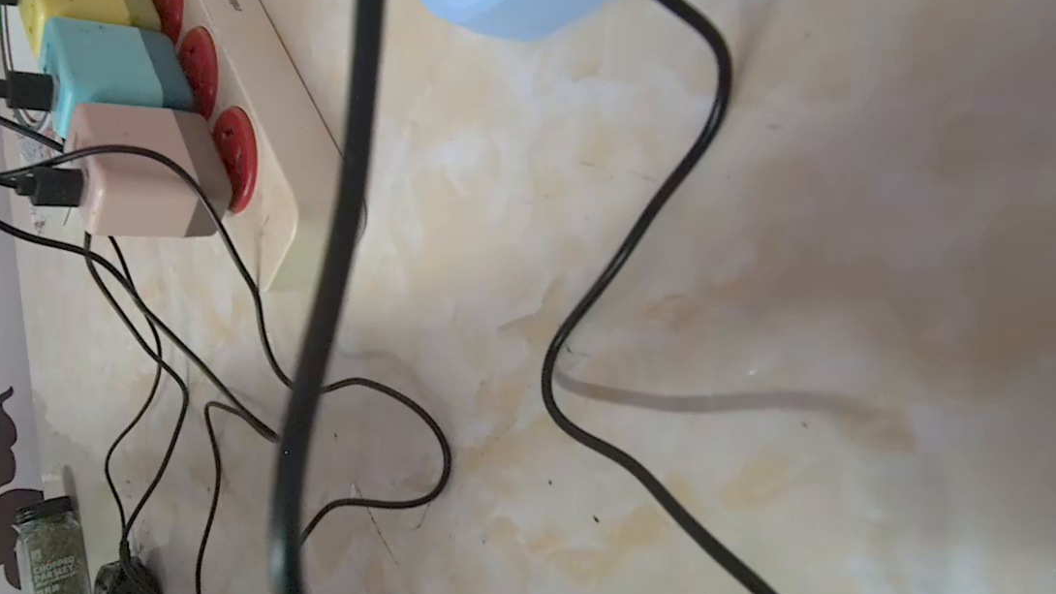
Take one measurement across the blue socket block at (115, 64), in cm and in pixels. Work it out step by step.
Real size ≈ 4.7 cm
Opposite edges: (53, 77), (175, 53)
Size in pixels = √((175 − 53)² + (77 − 53)²) = 124 px
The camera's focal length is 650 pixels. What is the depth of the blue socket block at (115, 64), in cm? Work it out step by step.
Distance = focal length × real size / size in pixels = 650 × 4.7 / 124 = 24.6 cm
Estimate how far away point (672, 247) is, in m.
0.155
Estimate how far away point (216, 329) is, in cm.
34.2
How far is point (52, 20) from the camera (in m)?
0.240
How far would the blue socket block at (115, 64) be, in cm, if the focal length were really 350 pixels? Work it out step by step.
Distance = focal length × real size / size in pixels = 350 × 4.7 / 124 = 13.3 cm
